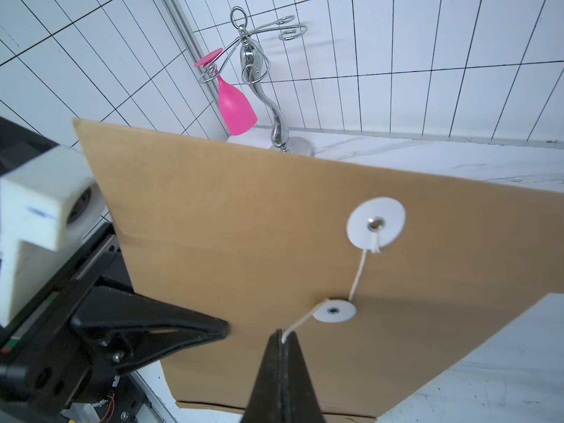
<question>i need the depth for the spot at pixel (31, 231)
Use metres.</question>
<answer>Approximately 0.091 meters</answer>
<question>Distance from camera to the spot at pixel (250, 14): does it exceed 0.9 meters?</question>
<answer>No</answer>
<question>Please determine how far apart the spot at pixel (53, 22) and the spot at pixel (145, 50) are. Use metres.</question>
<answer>Approximately 0.198 meters</answer>
